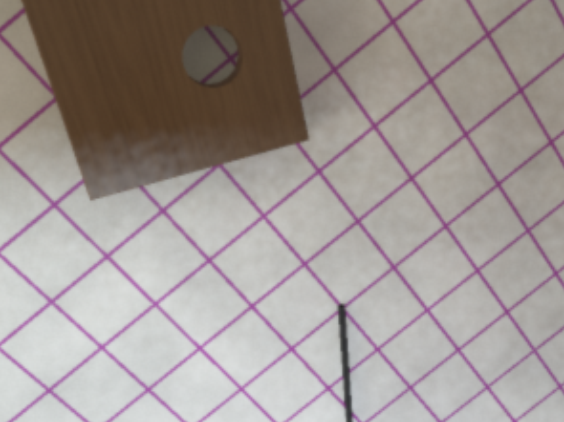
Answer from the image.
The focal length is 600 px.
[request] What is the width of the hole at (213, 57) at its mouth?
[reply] 21 millimeters.
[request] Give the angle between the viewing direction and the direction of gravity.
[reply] 23 deg.
